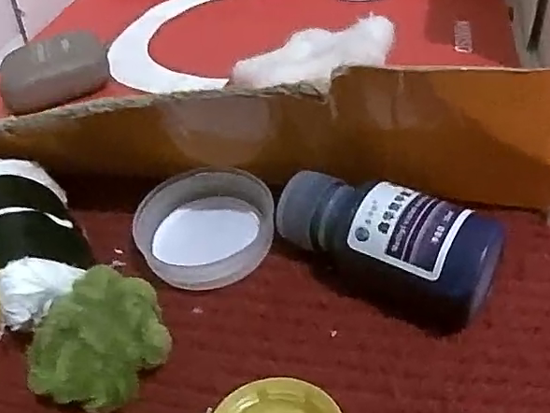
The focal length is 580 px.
Could you tell me the width of the bottle at (420, 252)?
0.028 meters or so.
What's the depth to the bottle at (420, 252)?
Estimated at 0.133 meters.
